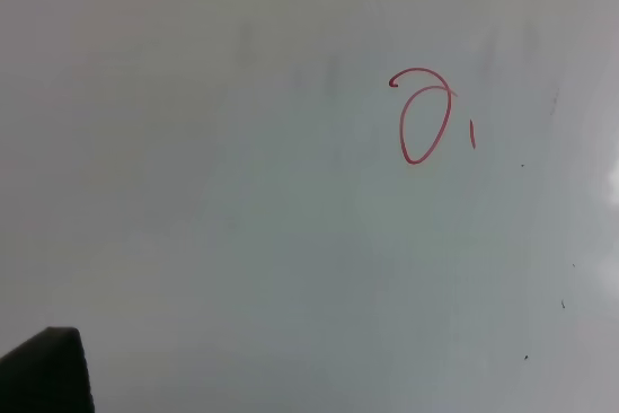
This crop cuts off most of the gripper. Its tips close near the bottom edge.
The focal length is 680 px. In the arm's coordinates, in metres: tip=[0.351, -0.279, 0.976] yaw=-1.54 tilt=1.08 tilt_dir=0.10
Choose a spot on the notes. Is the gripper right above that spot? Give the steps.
Notes: at (419, 120)
Where the gripper would land: below the image
Offset right in the image ≈ 0.011 m
Offset up in the image ≈ 0.289 m
Image right, in the arm's axes = (cos(yaw), sin(yaw)) = (cos(-1.54), sin(-1.54)) = (0.031, -1.000)
Image up, in the arm's axes = (-sin(yaw), cos(yaw)) = (1.000, 0.031)
Move = offset right · image right + offset up · image up = 0.011 · (0.031, -1.000) + 0.289 · (1.000, 0.031) = (0.289, -0.002) m
New position = tip + move = (0.351, -0.279) + (0.289, -0.002) = (0.640, -0.281) m
Distance to move = √(0.289² + (-0.002)²) = 0.289 m
Lined up (within 0.02 m)? 0.289 ≥ 0.02, so no
